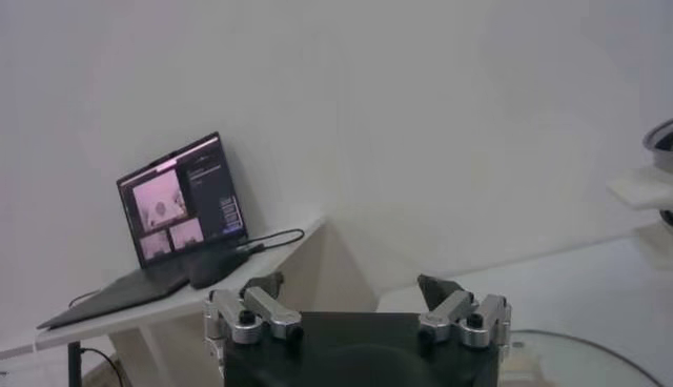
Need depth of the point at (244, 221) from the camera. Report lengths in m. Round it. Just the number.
0.81

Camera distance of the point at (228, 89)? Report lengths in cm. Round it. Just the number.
81

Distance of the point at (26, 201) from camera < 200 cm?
yep

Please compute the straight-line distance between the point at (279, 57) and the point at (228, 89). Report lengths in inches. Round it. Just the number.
6

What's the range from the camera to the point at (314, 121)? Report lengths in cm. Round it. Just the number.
76

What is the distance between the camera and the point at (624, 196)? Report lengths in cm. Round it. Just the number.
31

